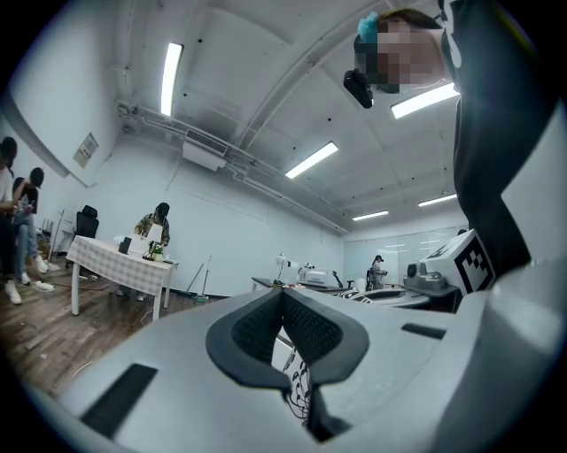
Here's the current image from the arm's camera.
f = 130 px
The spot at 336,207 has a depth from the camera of 13.8 ft.
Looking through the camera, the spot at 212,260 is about 8.9 ft away.
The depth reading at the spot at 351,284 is 14.7 ft.
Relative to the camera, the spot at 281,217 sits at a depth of 13.4 ft.
